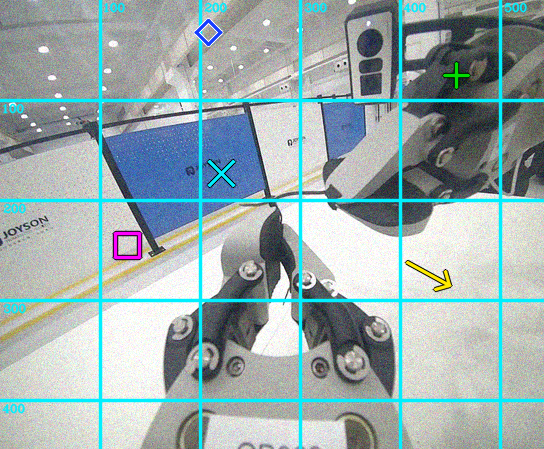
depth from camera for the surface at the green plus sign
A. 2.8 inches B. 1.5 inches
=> A
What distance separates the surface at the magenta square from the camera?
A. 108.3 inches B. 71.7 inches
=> B
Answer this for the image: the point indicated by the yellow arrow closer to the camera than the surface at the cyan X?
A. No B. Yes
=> B
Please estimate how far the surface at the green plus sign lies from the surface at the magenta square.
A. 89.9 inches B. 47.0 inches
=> A
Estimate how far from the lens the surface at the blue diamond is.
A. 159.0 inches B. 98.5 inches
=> A
